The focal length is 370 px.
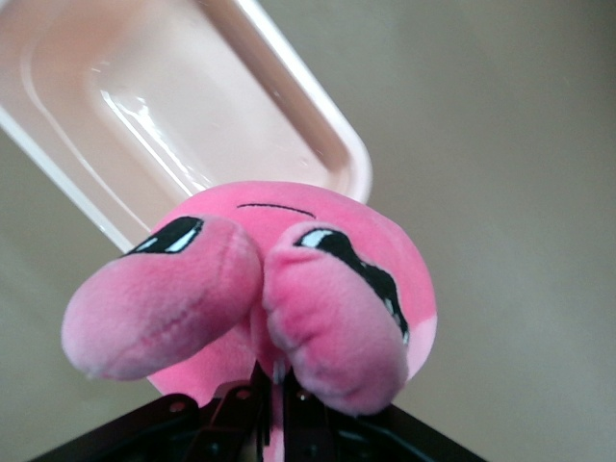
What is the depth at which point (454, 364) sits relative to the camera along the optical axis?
54.3 cm

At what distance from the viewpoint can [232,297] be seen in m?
0.116

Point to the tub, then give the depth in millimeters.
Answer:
[144, 97], 439 millimeters

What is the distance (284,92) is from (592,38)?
1.186 ft

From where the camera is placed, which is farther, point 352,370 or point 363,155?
point 363,155

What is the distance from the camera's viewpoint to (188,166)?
455 millimetres

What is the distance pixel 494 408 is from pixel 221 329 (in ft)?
1.950

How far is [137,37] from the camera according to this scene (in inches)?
16.59

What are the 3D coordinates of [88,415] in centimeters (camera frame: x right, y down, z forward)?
(-34.1, 28.0, 56.5)

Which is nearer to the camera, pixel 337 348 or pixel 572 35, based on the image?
pixel 337 348

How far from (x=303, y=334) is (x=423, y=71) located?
0.415 metres

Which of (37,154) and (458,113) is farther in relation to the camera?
(458,113)

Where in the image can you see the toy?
(318, 221)

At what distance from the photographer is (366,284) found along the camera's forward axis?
12.0 cm

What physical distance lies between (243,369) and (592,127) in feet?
1.694

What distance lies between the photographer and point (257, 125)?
1.457ft

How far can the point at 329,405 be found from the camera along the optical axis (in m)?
0.107

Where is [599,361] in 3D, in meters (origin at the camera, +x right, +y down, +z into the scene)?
(0.424, 0.189, 0.542)

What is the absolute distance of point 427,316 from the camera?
0.184 m
